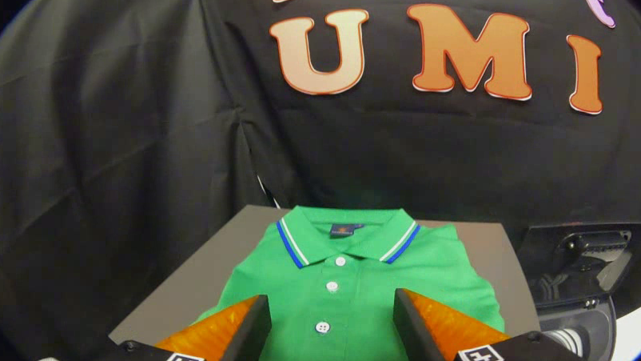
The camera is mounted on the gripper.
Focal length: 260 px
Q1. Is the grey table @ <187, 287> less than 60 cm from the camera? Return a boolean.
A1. true

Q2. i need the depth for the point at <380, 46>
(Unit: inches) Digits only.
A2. 26

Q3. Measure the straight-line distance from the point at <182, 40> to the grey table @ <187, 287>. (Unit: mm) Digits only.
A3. 794

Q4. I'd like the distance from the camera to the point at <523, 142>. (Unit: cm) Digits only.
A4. 62

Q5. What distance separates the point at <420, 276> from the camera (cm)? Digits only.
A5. 22

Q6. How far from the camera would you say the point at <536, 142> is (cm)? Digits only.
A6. 60

